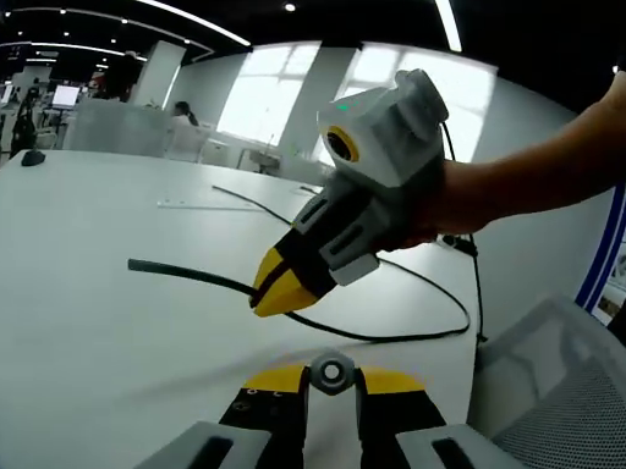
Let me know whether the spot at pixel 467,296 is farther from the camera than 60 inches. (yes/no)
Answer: No
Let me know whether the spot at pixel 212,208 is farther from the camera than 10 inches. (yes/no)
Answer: Yes
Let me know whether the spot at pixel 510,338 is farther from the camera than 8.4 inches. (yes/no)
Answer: Yes
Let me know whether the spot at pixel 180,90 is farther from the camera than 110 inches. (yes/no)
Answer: Yes
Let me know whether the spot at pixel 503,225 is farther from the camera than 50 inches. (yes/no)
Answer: Yes
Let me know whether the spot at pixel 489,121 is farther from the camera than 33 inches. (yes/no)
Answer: Yes
